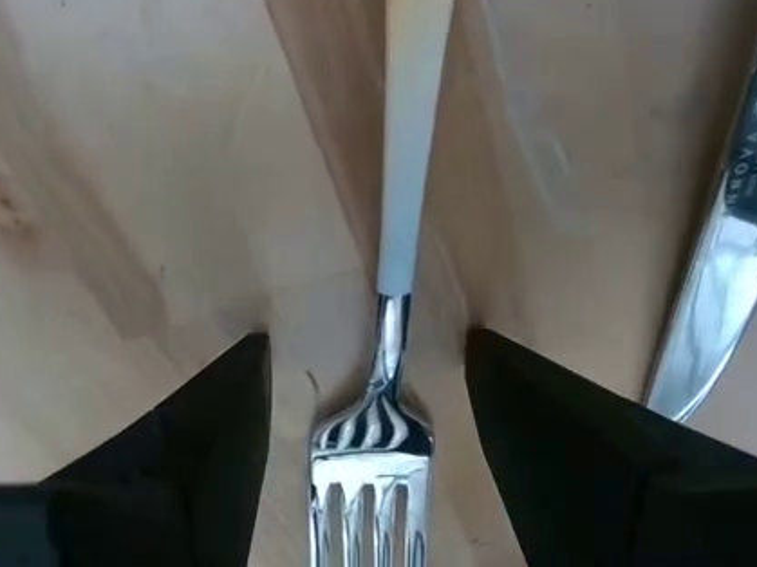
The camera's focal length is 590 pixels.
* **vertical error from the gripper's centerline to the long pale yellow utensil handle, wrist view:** 5.1 cm up.
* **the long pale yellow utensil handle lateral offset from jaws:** 0.6 cm right.
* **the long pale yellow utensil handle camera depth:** 8.8 cm.
